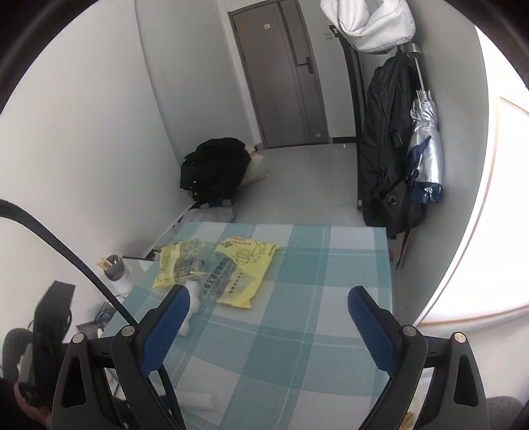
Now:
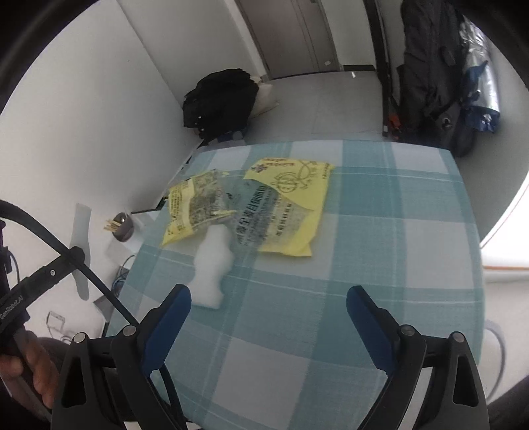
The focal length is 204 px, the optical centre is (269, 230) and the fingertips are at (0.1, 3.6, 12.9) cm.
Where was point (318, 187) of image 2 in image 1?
[263, 262]
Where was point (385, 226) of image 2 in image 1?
[307, 291]
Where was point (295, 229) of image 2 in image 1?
[242, 289]
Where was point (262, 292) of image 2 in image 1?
[215, 328]
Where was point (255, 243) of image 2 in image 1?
[215, 296]
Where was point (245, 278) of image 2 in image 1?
[206, 318]
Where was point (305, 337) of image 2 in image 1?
[239, 359]
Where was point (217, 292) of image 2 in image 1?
[186, 326]
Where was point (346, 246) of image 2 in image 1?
[276, 304]
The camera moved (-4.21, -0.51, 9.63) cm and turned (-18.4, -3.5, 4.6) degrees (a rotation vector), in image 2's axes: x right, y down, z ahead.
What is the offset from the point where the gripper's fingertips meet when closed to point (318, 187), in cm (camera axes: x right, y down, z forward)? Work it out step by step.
Match in image 1: (263, 262)
Lens distortion: small
Corrected for the turn = (263, 262) rotated by (18.4, 3.5, -4.6) degrees = (275, 196)
Parallax in x = 275 - 318 = -43 px
Pixels from centre = 275 - 269 = 6 px
Depth = (focal length × move right - pixels from centre × move ahead) / parallax = (204 × (-4.21) - 6 × 9.63) / (-43) = (-858.84 - 57.78) / (-43) = -916.62 / (-43) = 21.3 cm
Right of the camera ≈ 5.3 cm
Down from the camera ≈ -4.6 cm
Offset = (right, down, depth) - fingertips = (5.3, -4.6, 21.3) - (0.1, 3.6, 12.9) = (5.2, -8.2, 8.4) cm
Would closing now pinch that exact spot? no
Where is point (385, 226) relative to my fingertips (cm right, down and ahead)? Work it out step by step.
Match in image 1: (307, 291)
Lens distortion: too large to triangulate
Depth by eye ≈ 17.6 cm
Right of the camera ≈ 11.2 cm
Down from the camera ≈ -0.3 cm
Offset = (right, down, depth) - fingertips = (11.2, -0.3, 17.6) - (0.1, 3.6, 12.9) = (11.1, -3.9, 4.7) cm
Would closing now pinch that exact spot? no
